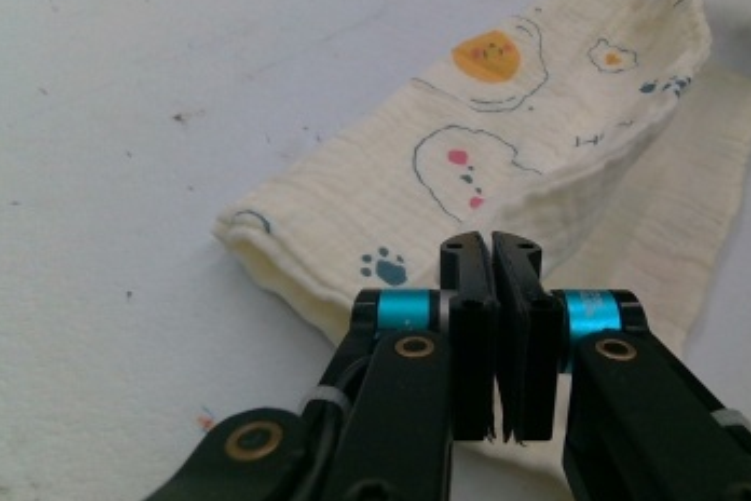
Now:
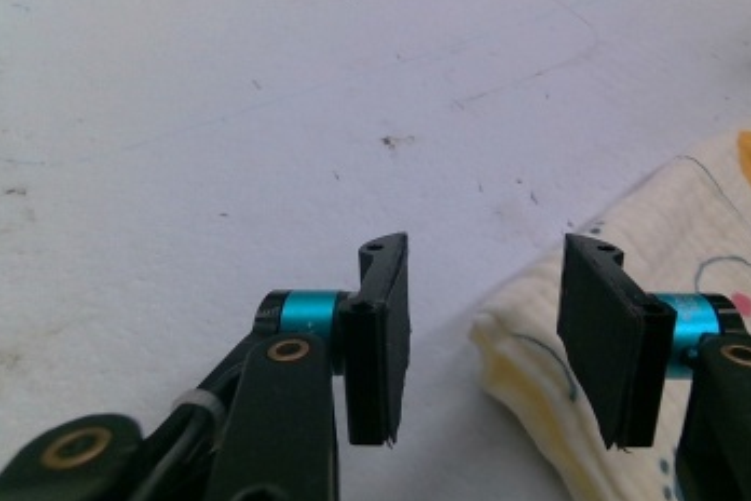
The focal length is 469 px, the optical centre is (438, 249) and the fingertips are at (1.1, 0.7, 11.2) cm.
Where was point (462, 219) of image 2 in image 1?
[250, 166]
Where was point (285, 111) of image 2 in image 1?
[75, 109]
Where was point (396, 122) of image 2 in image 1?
[187, 100]
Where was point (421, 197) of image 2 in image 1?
[211, 156]
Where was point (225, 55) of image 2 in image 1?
[7, 70]
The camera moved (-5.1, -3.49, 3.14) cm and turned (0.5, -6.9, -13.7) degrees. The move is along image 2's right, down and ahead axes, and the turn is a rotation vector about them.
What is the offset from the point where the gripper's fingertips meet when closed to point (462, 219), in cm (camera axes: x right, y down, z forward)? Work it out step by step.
In image 1: (250, 166)
Lens distortion: small
Without the rotation = (250, 166) rotated by (-0.5, 6.9, 13.7) degrees = (336, 139)
Disparity in x = 336 - 462 = -126 px
Pixels from centre = 336 - 438 = -102 px
Depth = (focal length * move right - pixels from centre * move ahead) / disparity = (469 * (-5.1) - (-102) * 3.14) / (-126) = (-2391.9 - (-320.28)) / (-126) = -2071.62 / (-126) = 16.4 cm
Right of the camera = (x - centre x) * depth / focal length = (462 - 438) * 16.4 / 469 = 0.8 cm
Down from the camera = (y - centre y) * depth / focal length = (219 - 249) * 16.4 / 469 = -1.0 cm
From the fingertips = (right, down, depth) - fingertips = (0.8, -1.0, 16.4) - (1.1, 0.7, 11.2) = (-0.3, -1.7, 5.2) cm
Would closing now pinch that exact spot? no
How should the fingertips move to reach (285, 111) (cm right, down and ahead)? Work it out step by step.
In image 1: (75, 109)
Lens distortion: small
Without the rotation = (75, 109) rotated by (-0.5, 6.9, 13.7) degrees = (197, 54)
Disparity in x = 197 - 285 = -88 px
Pixels from centre = 197 - 438 = -241 px
Depth = (focal length * move right - pixels from centre * move ahead) / disparity = (469 * (-5.1) - (-241) * 3.14) / (-88) = (-2391.9 - (-756.74)) / (-88) = -1635.16 / (-88) = 18.6 cm
Right of the camera = (x - centre x) * depth / focal length = (285 - 438) * 18.6 / 469 = -6.1 cm
Down from the camera = (y - centre y) * depth / focal length = (111 - 249) * 18.6 / 469 = -5.5 cm
From the fingertips = (right, down, depth) - fingertips = (-6.1, -5.5, 18.6) - (1.1, 0.7, 11.2) = (-7.2, -6.2, 7.4) cm
Would closing now pinch that exact spot? no
